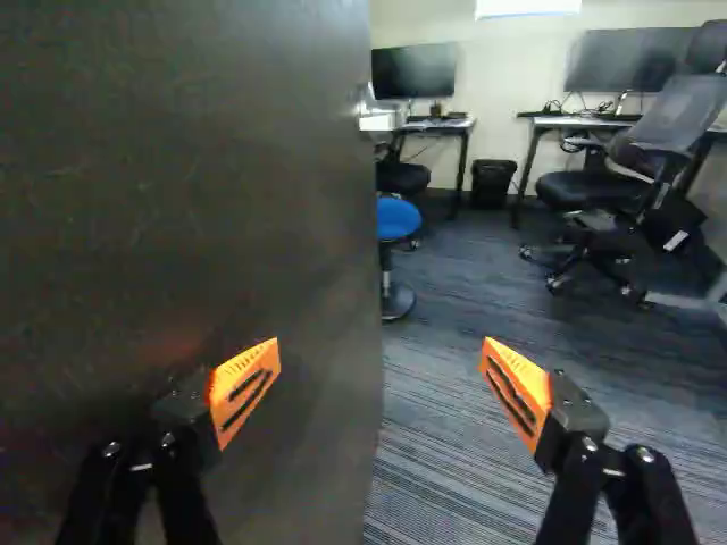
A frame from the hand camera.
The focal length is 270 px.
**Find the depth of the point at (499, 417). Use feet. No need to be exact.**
about 3 feet

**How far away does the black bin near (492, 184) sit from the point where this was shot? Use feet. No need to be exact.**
about 8 feet

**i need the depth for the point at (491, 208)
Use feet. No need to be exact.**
about 9 feet

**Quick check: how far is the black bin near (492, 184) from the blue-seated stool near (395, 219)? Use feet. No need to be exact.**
about 6 feet

